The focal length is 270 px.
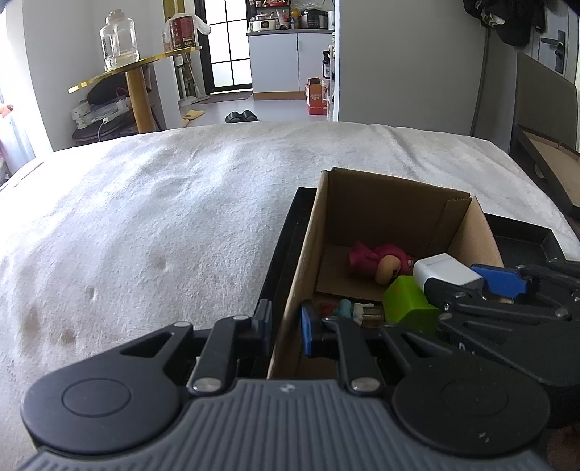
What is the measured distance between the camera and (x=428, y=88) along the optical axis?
1220 millimetres

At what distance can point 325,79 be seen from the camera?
1.674 m

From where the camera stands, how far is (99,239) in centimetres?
33.7

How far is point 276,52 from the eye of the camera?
2125 mm

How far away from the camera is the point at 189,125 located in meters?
2.065

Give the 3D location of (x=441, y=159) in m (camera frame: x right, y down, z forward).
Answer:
(0.328, -0.171, 0.481)

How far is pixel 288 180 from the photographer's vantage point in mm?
431

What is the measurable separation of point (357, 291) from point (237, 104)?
8.807ft

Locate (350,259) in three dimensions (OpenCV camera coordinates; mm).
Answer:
(59, 17, 238)

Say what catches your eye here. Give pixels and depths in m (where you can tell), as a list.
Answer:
- pink toy [377,259]: 0.235 m
- cardboard box [290,290]

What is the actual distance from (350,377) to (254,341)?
0.143 feet

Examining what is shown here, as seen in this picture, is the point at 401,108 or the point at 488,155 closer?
the point at 488,155

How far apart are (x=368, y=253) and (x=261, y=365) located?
5.26 inches

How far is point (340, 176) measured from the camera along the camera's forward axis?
0.236m

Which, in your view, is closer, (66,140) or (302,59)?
(66,140)

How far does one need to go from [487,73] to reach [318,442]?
186.0cm

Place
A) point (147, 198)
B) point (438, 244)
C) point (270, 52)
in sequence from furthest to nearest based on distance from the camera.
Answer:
1. point (270, 52)
2. point (147, 198)
3. point (438, 244)

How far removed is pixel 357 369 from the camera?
0.065 meters
